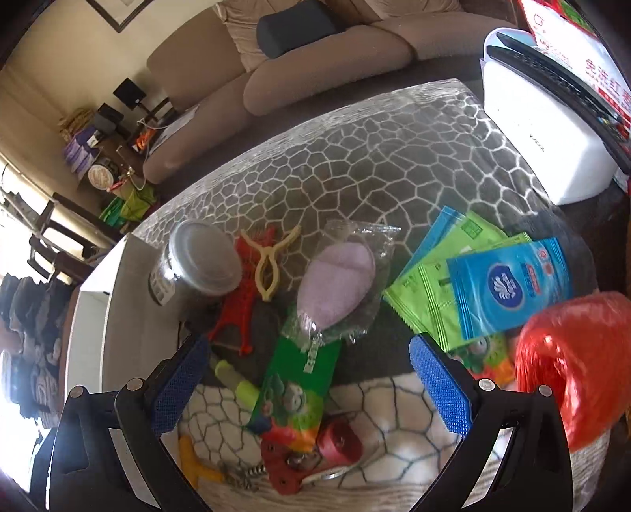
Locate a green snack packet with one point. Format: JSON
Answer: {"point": [300, 378]}
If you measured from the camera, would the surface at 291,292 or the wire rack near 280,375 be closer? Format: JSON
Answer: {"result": null}
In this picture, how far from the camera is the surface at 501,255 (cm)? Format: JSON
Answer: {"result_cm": 15.1}
